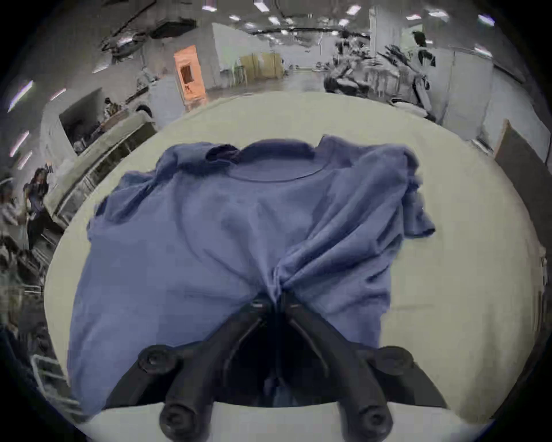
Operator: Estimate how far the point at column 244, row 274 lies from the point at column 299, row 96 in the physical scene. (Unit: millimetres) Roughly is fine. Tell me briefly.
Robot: Looks like 689mm.
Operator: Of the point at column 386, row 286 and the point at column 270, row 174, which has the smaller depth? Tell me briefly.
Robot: the point at column 386, row 286
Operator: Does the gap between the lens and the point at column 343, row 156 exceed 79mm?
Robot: Yes.
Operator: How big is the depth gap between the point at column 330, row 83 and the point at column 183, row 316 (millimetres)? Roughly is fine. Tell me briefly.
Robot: The gap is 2243mm.
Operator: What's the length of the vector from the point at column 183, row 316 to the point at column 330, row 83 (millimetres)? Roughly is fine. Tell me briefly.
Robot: Around 3750mm, point to point.
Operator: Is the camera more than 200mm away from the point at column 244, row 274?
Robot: No.
